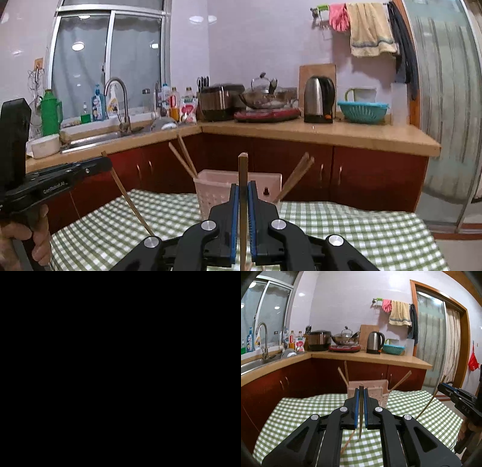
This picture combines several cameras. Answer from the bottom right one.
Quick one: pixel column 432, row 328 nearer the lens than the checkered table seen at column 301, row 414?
No
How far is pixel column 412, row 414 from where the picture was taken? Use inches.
14.6 in
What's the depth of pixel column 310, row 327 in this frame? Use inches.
39.2 in
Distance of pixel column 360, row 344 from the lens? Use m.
1.203 m
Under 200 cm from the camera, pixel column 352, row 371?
Yes
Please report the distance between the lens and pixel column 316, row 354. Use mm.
806 mm
